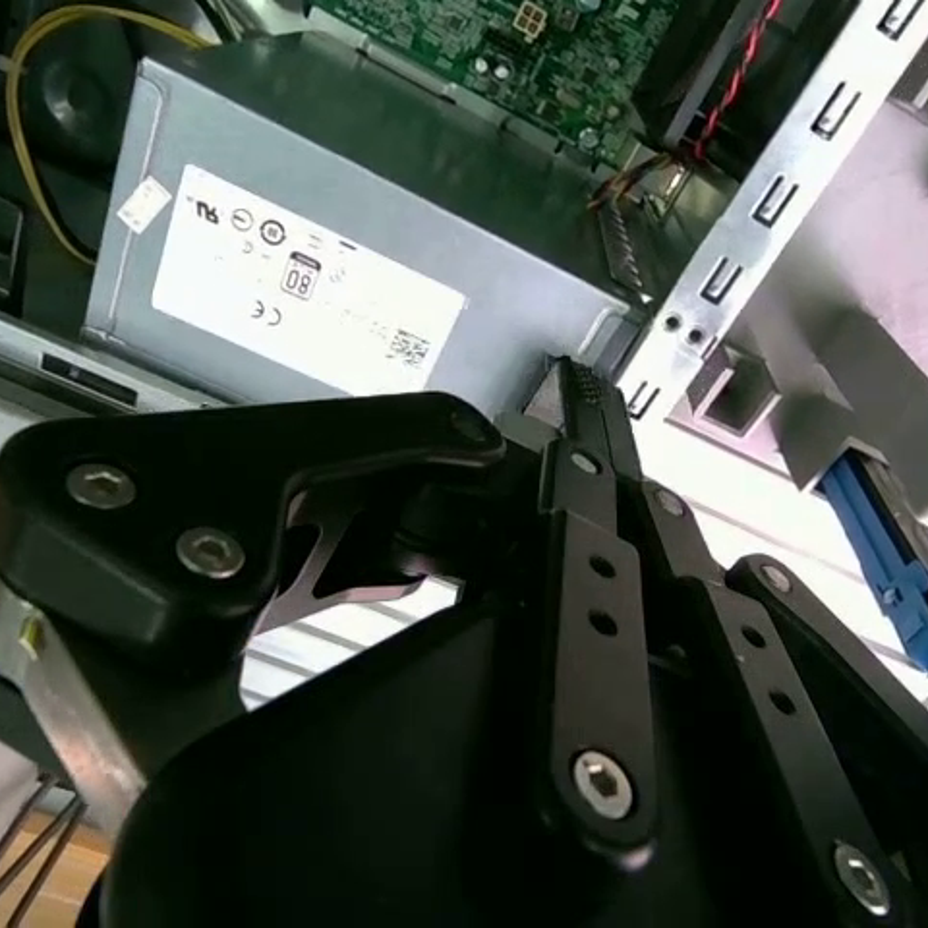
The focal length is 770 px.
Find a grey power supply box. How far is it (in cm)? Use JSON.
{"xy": [323, 231], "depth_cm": 19.8}
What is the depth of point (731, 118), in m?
0.179
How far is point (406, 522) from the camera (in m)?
0.110
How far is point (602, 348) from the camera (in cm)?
21.1
